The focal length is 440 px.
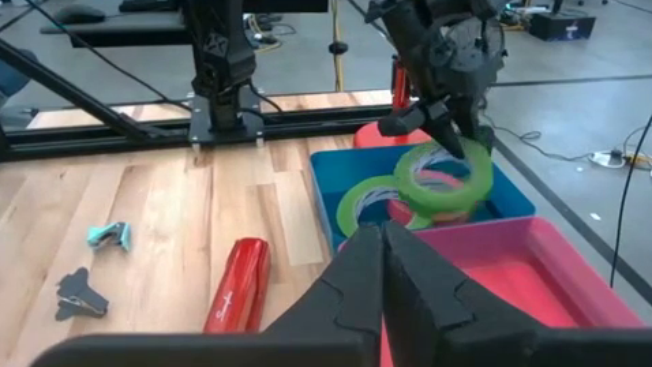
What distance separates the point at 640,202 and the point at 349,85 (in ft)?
6.262

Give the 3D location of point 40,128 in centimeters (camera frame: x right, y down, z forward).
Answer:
(-48.9, -9.4, 76.6)

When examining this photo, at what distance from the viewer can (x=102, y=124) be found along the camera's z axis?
780mm

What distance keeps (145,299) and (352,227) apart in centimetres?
25.1

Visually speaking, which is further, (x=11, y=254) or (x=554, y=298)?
(x=11, y=254)

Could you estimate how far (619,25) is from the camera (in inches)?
180.91

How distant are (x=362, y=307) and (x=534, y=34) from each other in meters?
4.898

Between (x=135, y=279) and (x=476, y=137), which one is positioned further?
(x=476, y=137)

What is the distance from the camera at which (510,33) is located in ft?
14.032

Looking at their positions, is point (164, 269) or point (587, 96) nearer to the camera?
point (164, 269)

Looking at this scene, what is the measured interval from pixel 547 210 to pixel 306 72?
1.972 m

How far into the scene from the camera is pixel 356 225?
564 mm

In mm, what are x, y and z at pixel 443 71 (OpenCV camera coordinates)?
(133, -126, 488)

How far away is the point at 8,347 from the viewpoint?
0.446 meters

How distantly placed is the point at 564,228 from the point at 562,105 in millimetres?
1392

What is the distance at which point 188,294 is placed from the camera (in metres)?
0.503

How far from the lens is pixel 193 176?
0.692 m

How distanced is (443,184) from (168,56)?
3341mm

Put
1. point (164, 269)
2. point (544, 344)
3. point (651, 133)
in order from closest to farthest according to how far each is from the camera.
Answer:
point (544, 344) < point (164, 269) < point (651, 133)

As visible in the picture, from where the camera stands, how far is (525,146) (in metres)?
2.491

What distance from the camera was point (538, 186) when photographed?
7.126 feet

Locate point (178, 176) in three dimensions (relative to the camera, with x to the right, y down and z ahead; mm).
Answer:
(-228, -11, 691)

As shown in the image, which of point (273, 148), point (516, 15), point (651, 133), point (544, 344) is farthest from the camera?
point (516, 15)
